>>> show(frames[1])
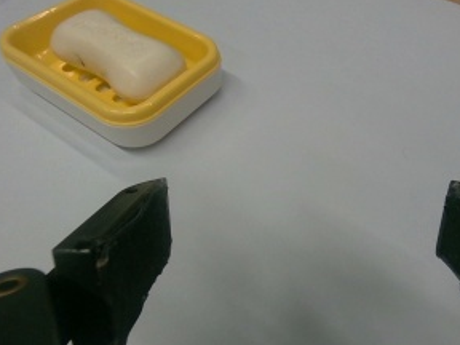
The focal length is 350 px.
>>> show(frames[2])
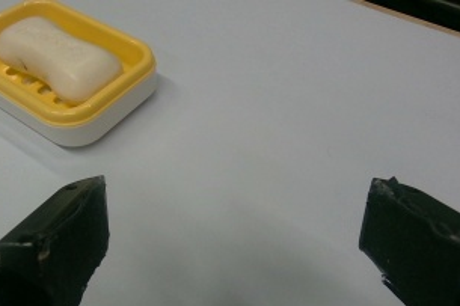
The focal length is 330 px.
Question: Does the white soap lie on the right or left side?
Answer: left

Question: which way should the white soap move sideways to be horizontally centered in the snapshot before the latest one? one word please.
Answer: right

